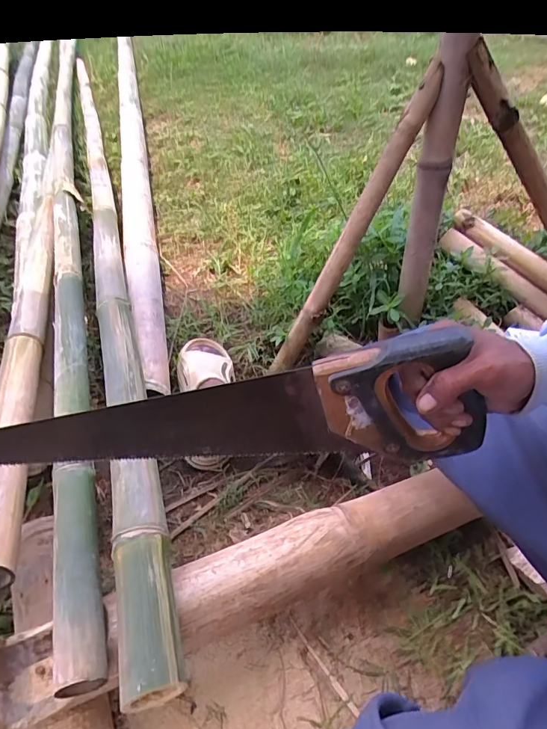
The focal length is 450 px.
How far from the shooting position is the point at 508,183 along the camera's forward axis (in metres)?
1.21

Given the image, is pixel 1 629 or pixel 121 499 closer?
pixel 121 499

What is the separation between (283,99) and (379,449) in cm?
149.6

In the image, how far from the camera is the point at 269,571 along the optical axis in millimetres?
511

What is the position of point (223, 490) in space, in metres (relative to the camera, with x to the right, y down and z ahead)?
(-0.082, 0.212, 0.741)

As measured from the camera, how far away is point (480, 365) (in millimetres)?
329

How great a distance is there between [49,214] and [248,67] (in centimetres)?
97.0

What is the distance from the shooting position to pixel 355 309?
0.94 m

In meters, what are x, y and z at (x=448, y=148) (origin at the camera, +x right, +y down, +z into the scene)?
(0.279, -0.342, 0.716)

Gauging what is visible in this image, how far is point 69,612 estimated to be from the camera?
1.422ft

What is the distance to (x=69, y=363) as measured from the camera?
70.4 cm

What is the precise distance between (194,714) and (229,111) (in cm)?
153.8

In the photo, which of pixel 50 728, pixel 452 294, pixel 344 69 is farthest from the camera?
pixel 344 69

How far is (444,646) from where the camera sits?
565mm

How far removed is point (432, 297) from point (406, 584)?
0.56 m

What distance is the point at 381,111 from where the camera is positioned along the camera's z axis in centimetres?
150.8

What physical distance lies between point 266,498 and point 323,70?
1.68 m

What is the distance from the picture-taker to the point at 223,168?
1.30 metres

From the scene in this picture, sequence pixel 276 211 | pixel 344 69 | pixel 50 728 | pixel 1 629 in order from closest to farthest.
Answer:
pixel 50 728, pixel 1 629, pixel 276 211, pixel 344 69

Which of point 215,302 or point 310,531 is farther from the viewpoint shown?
point 215,302

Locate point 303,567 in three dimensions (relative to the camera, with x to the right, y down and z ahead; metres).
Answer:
(0.036, 0.243, 0.524)

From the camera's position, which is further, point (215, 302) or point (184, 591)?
point (215, 302)

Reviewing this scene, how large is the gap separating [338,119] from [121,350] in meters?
1.16
